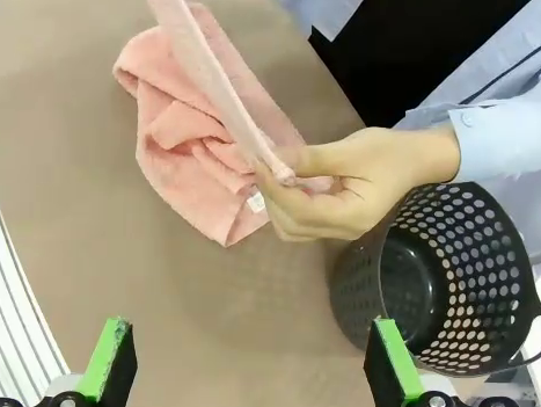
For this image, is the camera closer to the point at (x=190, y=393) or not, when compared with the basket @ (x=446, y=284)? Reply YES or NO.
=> YES
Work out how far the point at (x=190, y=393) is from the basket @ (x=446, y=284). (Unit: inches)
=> About 16.5 inches.
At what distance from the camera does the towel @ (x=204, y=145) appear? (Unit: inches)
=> 23.0 inches from the camera.
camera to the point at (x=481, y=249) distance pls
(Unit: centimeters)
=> It's 55.1 centimeters away.
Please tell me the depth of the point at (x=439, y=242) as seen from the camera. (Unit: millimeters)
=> 611 millimeters.
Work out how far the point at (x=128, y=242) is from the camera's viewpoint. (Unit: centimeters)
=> The depth is 55.6 centimeters.
